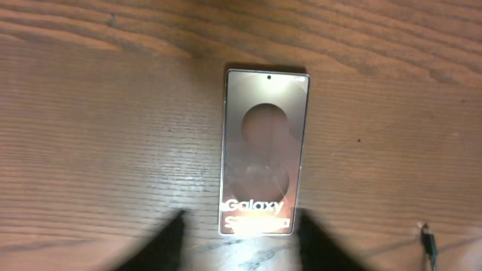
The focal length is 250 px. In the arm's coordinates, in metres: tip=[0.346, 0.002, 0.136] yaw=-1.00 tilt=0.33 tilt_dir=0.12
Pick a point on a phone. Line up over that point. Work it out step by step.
Phone: pixel (266, 94)
Where the gripper would land: (220, 146)
Gap right in the image ≈ 0.043 m
Gap up in the image ≈ 0.050 m
Image right, in the arm's axes = (cos(yaw), sin(yaw)) = (cos(-1.00), sin(-1.00)) = (0.540, -0.841)
Image up, in the arm's axes = (-sin(yaw), cos(yaw)) = (0.841, 0.540)
Move = gap right * image right + gap up * image up = 0.043 * (0.540, -0.841) + 0.050 * (0.841, 0.540) = (0.065, -0.009) m
Goal = tip + move = (0.346, 0.002) + (0.065, -0.009) = (0.411, -0.007) m
Distance to move = sqrt(0.065^2 + (-0.009)^2) = 0.066 m
Lined up before moving (within 0.02 m)? 0.066 >= 0.02, so no
